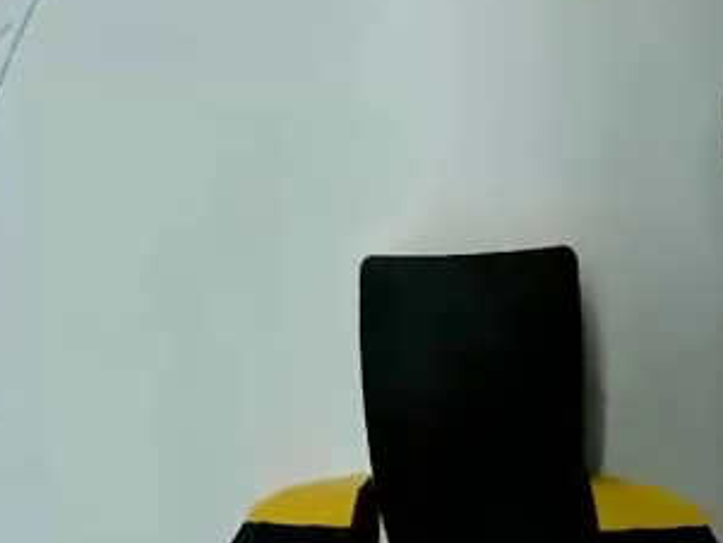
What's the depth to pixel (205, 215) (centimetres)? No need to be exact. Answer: 18 cm
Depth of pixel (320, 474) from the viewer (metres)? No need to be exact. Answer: 0.14 m
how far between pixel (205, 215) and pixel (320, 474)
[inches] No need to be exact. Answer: 4 in
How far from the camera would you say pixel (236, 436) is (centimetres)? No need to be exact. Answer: 16 cm
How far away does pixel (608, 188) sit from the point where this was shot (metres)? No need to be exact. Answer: 0.13 m
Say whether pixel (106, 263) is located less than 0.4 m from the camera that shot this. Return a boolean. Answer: true
